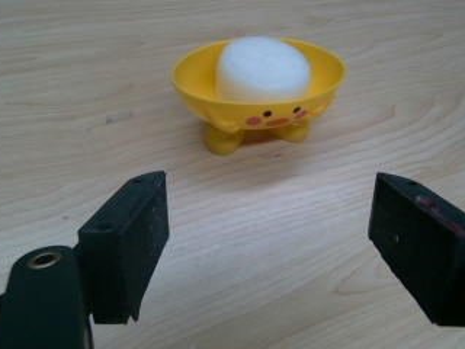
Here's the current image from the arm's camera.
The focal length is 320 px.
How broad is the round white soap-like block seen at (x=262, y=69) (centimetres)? 6.3 cm
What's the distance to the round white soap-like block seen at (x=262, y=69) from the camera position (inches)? 8.1 in
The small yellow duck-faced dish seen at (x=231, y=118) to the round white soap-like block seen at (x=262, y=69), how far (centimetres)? 3.8 cm
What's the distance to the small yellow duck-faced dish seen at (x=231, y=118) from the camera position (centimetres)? 20.6 cm
